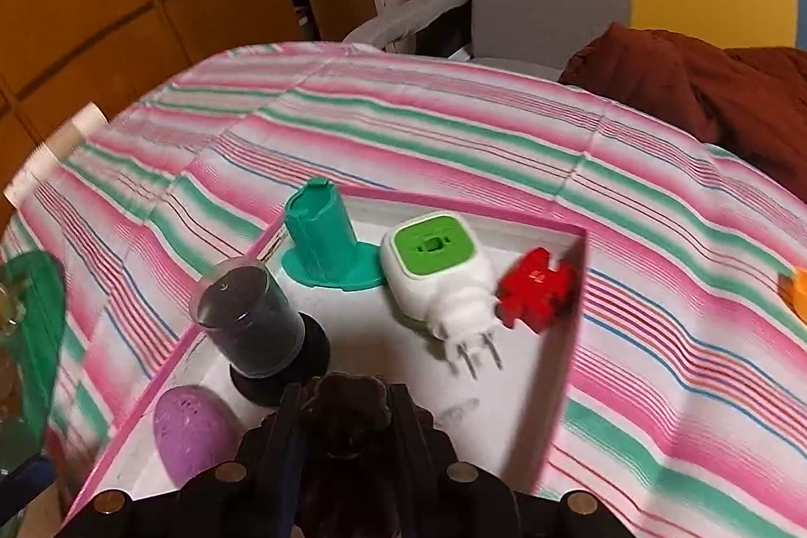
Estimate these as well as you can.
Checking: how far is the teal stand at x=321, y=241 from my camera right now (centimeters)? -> 21.7 cm.
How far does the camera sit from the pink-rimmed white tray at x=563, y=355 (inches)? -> 6.3 in.
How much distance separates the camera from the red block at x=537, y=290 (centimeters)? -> 18.6 cm.
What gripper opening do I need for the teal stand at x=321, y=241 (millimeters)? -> 65 mm.
